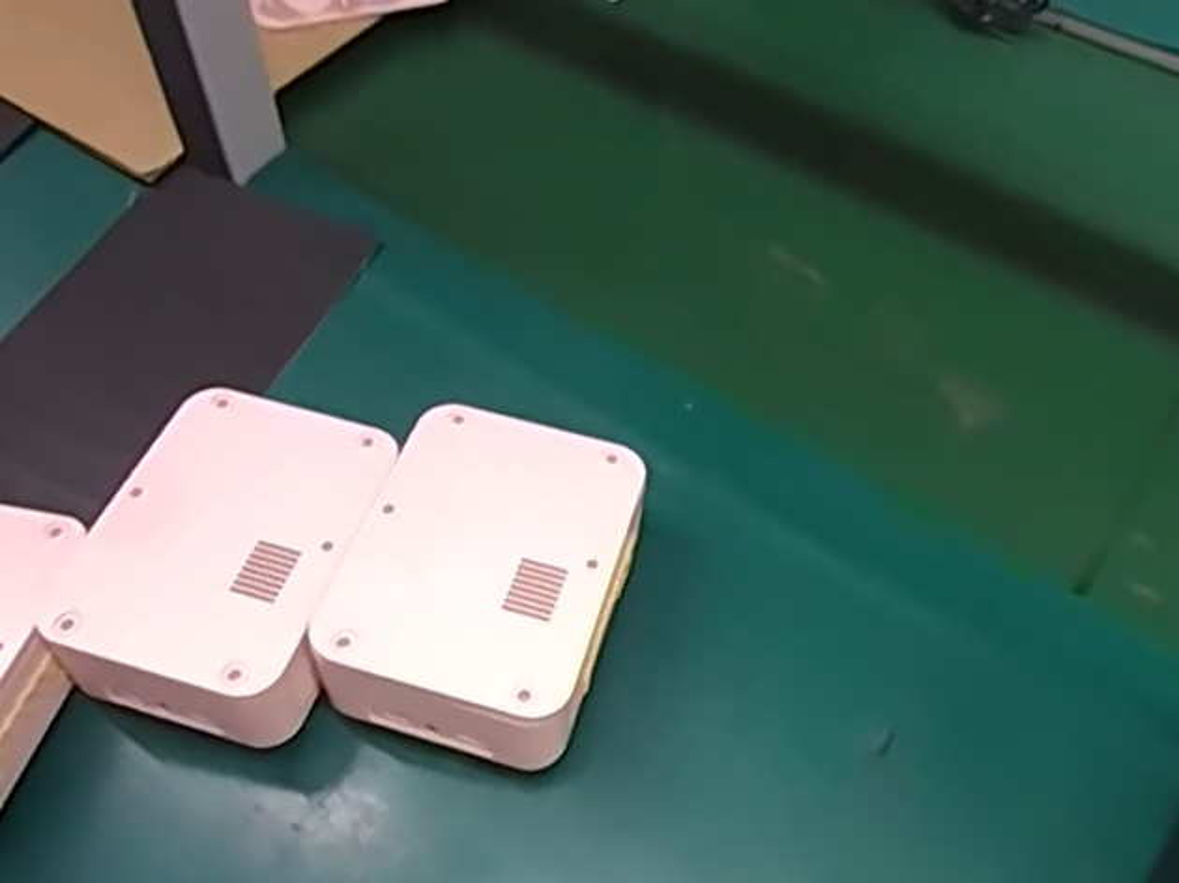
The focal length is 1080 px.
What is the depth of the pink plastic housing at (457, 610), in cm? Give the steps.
Opposite edges: (531, 421), (420, 738)
True size: about 13.5 cm
Apparent size = sqrt((531 - 420)^2 + (738 - 421)^2) = 336 px
Depth = focal length * true size / apparent size = 1080 * 13.5 / 336 = 43.4 cm
